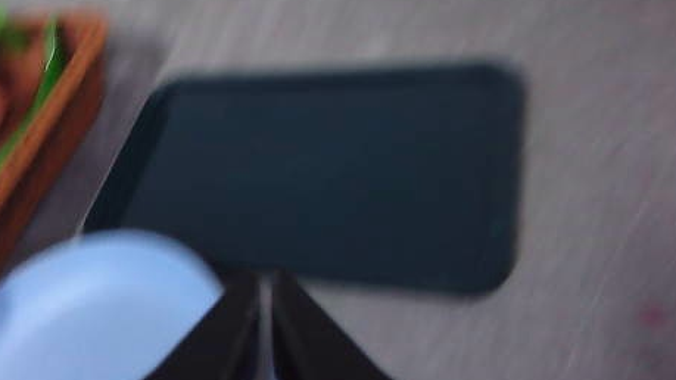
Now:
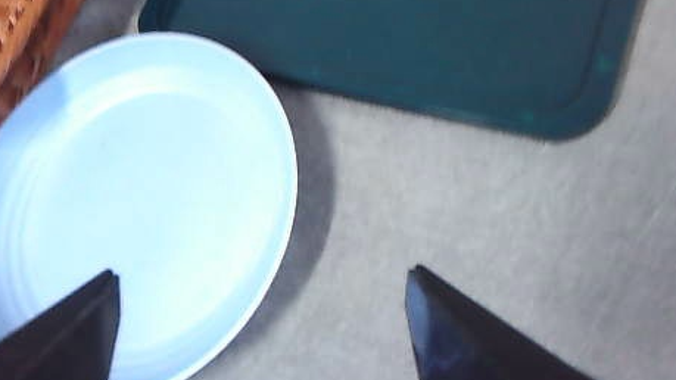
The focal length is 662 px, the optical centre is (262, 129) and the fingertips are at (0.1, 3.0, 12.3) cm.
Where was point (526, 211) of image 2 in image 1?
[456, 368]
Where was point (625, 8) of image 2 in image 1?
[504, 181]
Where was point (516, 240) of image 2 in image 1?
out of view
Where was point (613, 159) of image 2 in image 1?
[526, 309]
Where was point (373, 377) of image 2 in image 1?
out of view
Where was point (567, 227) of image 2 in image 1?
[496, 378]
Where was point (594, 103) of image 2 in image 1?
[495, 264]
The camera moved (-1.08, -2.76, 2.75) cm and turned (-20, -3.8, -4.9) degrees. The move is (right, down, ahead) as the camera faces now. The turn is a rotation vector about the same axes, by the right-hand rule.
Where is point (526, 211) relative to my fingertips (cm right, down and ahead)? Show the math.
In image 1: (456, 368)
Lens distortion: small
With the camera's turn undone = (456, 368) rotated by (20, 3.8, 4.9) degrees = (480, 146)
Parallax in y = 146 - 211 = -65 px
Pixels from centre = 146 - 129 = 17 px
Depth = (focal length · move down - pixels from centre · move ahead) / parallax = (662 · (-2.76) - 17 · 2.75) / (-65) = (-1827.12 - 46.75) / (-65) = -1873.87 / (-65) = 28.8 cm
Right of the camera = (x - centre x) · depth / focal length = (526 - 262) · 28.8 / 662 = 11.5 cm
Down from the camera = (y - centre y) · depth / focal length = (211 - 129) · 28.8 / 662 = 3.6 cm
Offset = (right, down, depth) - fingertips = (11.5, 3.6, 28.8) - (0.1, 3.0, 12.3) = (11.4, 0.6, 16.5) cm
Is that point where the fingertips would close? no
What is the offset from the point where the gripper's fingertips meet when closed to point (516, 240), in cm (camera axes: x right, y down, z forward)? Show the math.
In image 1: out of view, so can't triangulate
Depth ≈ 28.9 cm
Right of the camera = (x - centre x) · depth / focal length = (516 - 262) · 28.9 / 662 = 11.1 cm
Down from the camera = (y - centre y) · depth / focal length = (240 - 129) · 28.9 / 662 = 4.8 cm
Offset = (right, down, depth) - fingertips = (11.1, 4.8, 28.9) - (0.1, 3.0, 12.3) = (11.0, 1.8, 16.6) cm
Is that point where the fingertips would close? no
